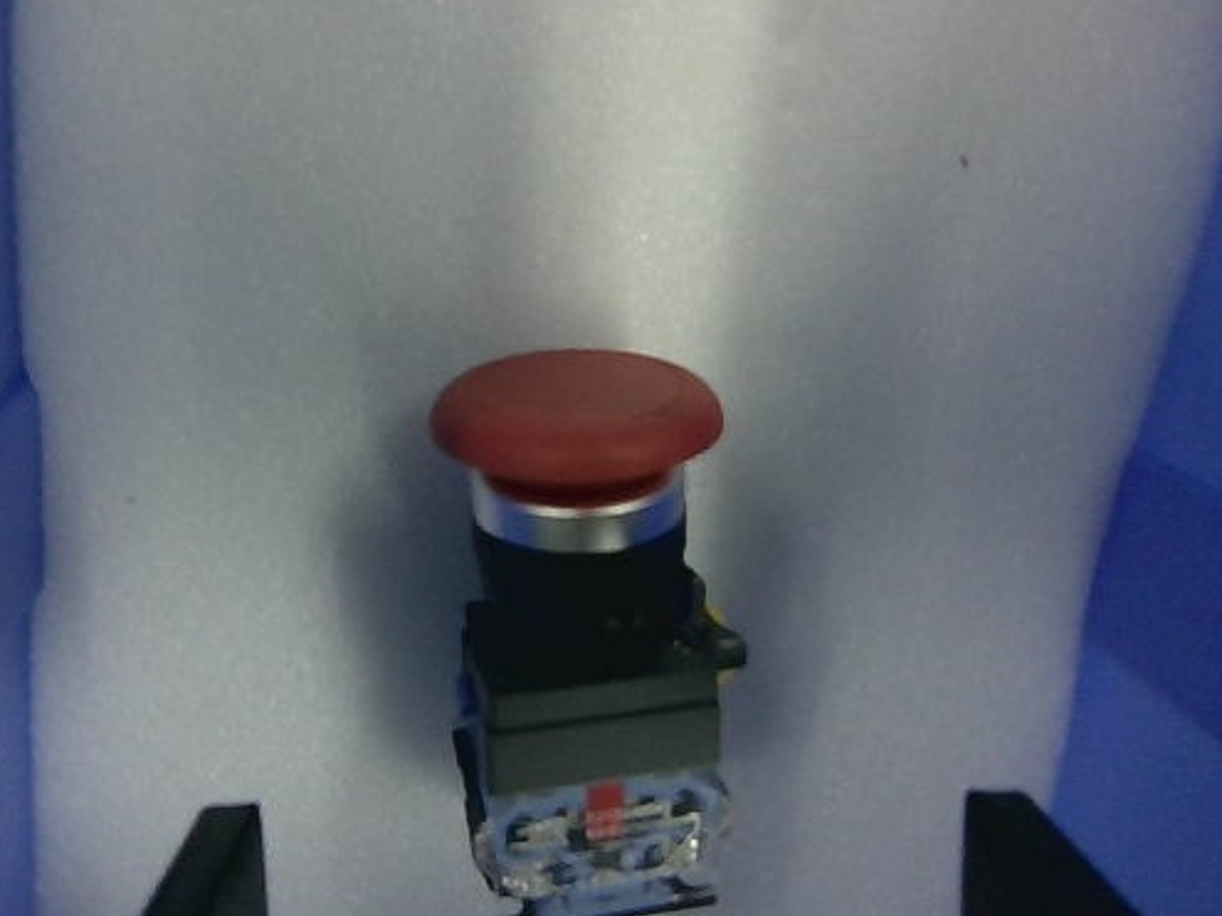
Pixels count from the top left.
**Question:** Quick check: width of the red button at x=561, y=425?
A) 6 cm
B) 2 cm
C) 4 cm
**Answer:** C

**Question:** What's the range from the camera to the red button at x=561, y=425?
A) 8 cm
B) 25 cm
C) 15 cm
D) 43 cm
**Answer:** C

